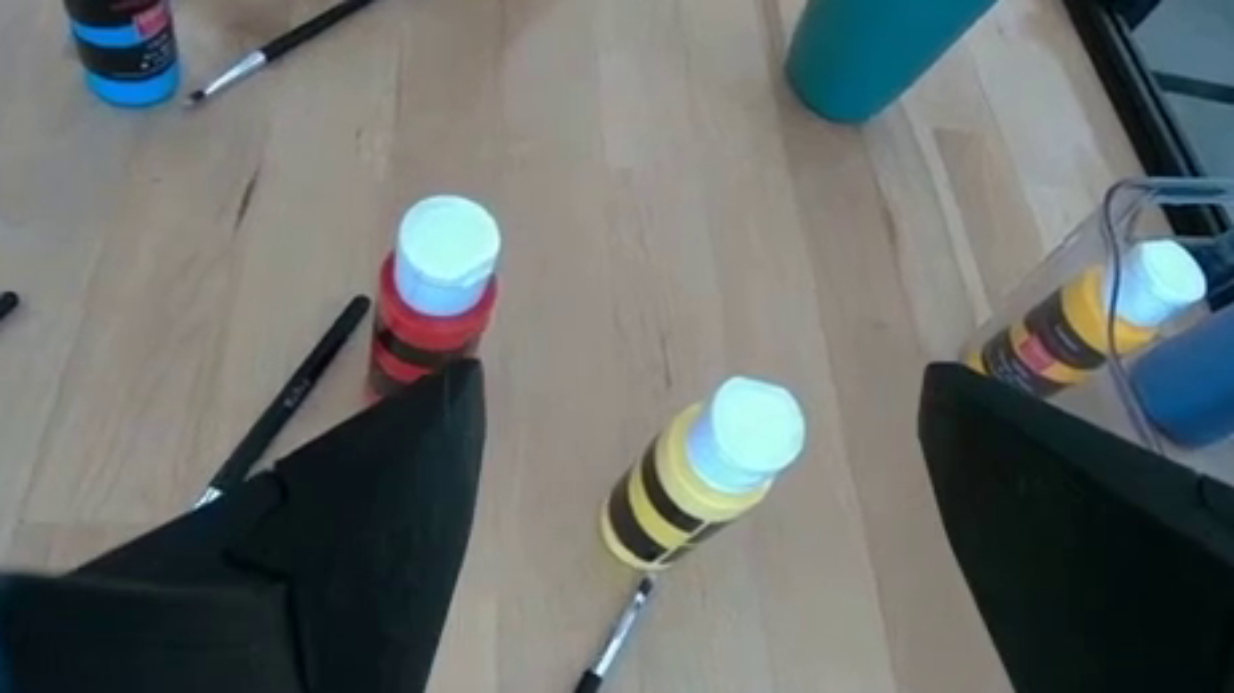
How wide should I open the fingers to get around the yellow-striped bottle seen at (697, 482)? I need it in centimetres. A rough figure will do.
approx. 3 centimeters
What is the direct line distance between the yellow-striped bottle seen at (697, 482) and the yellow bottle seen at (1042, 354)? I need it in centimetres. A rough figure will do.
approx. 18 centimeters
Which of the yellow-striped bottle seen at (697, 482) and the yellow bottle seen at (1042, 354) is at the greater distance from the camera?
the yellow bottle
